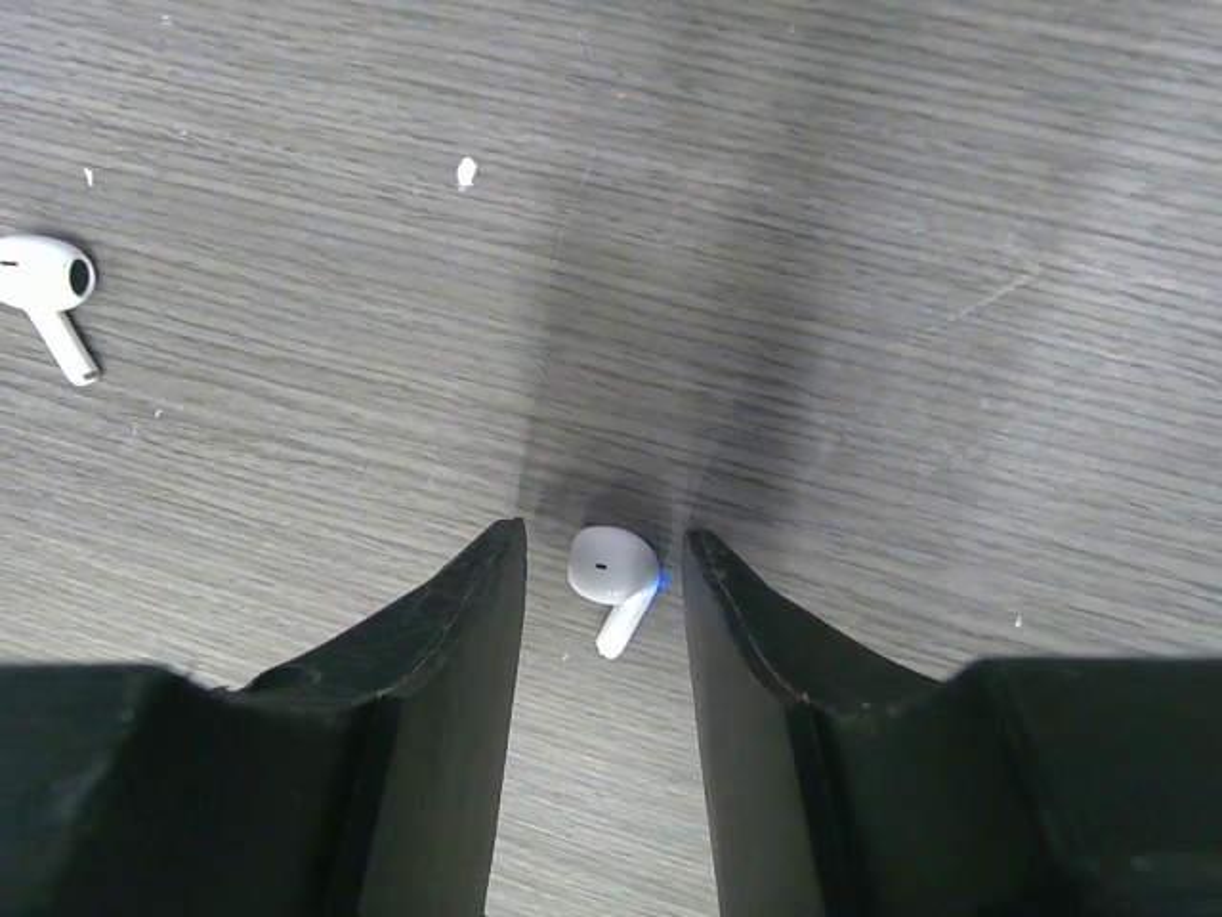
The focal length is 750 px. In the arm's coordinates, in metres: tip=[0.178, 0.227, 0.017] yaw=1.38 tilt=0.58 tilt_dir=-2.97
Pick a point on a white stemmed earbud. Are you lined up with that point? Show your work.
White stemmed earbud: at (613, 564)
Going straight down, the gripper lands at: (599, 547)
Gap right in the picture ≈ 0.003 m
Gap up in the picture ≈ -0.003 m
Picture right, in the arm's axes = (cos(yaw), sin(yaw)) = (cos(1.38), sin(1.38)) = (0.190, 0.982)
Picture up, in the arm's axes = (-sin(yaw), cos(yaw)) = (-0.982, 0.190)
Move = gap right · picture right + gap up · picture up = 0.003 · (0.190, 0.982) + (-0.003) · (-0.982, 0.190) = (0.004, 0.002) m
Goal = tip + move = (0.178, 0.227) + (0.004, 0.002) = (0.182, 0.229) m
Length of the move = √(0.004² + 0.002²) = 0.004 m
Lined up (within 0.02 m)? 0.004 < 0.02, so yes
